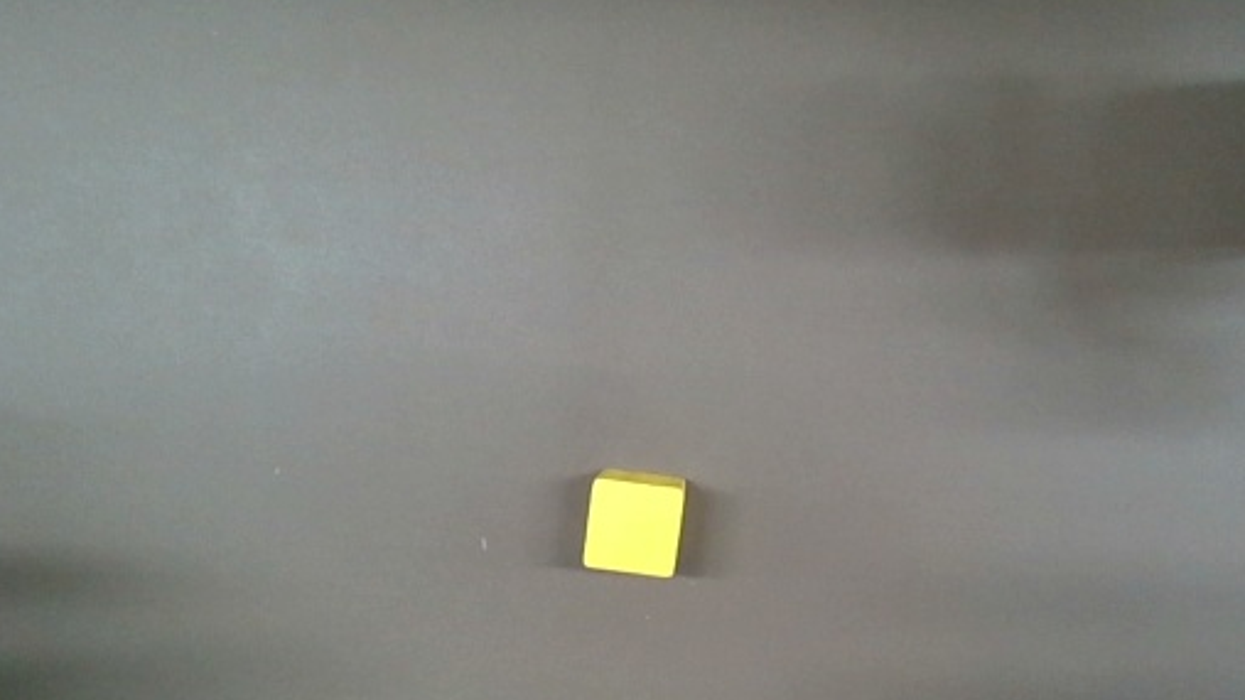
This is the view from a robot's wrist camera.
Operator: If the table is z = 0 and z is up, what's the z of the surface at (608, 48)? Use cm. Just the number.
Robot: 0.0
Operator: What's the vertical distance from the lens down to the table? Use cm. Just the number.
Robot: 55.8
